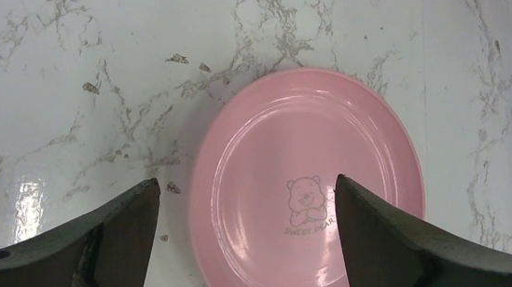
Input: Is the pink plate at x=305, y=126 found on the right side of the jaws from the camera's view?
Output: Yes
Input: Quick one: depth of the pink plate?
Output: Estimated at 29.4 cm.
